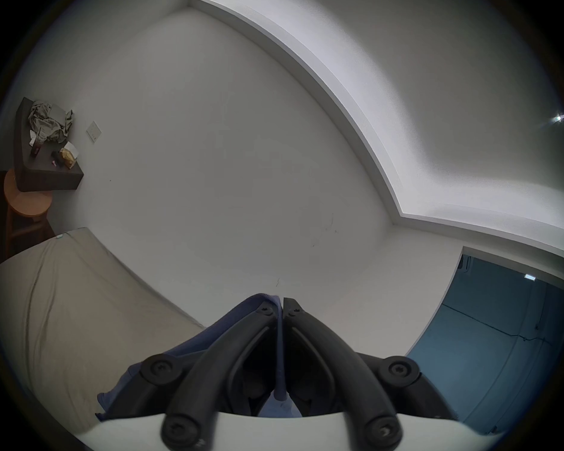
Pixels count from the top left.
What's the camera depth reading for pixel (227, 302)?
(A) 110.1 cm
(B) 52.6 cm
A
Less than 200 cm from the camera: is that where pixel (318, 255) is?
(A) Yes
(B) No
A
I'd like to know which is nearer the camera: pixel (314, 205) or pixel (201, 235).
(A) pixel (314, 205)
(B) pixel (201, 235)
B
Under 210 cm from the camera, pixel (317, 304)?
(A) Yes
(B) No
A
Tell me how far into the scene pixel (186, 264) sits, measured from the camera.
(A) 97.0 cm
(B) 207.0 cm
(C) 45.5 cm
(D) 441.6 cm
A
is pixel (284, 167) further away than 200 cm from cam
(A) Yes
(B) No
B
